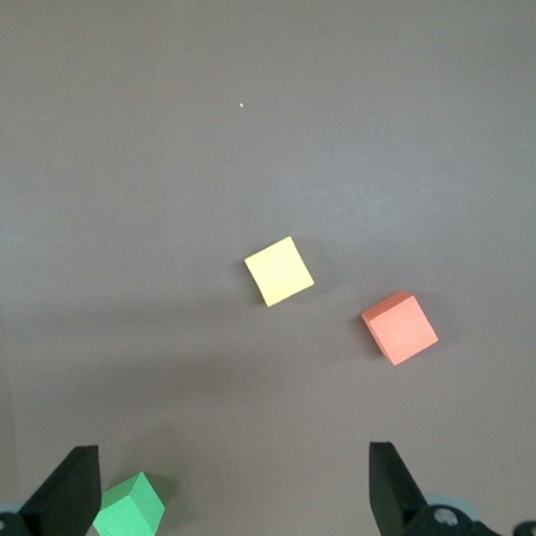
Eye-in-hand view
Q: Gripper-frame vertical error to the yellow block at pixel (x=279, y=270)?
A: 3.4 cm up
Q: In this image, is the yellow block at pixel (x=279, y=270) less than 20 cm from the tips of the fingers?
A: No
